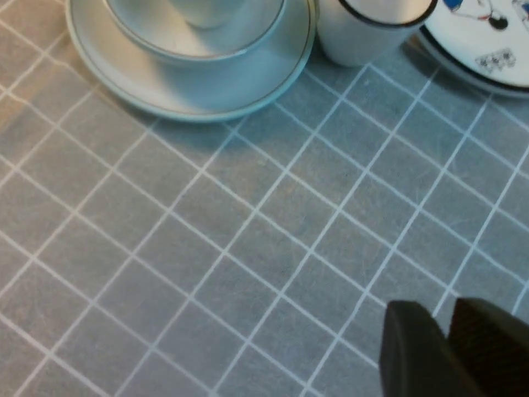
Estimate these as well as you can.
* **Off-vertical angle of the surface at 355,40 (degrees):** 10
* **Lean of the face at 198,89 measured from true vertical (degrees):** 80
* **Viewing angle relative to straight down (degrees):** 19
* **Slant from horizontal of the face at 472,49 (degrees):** 3
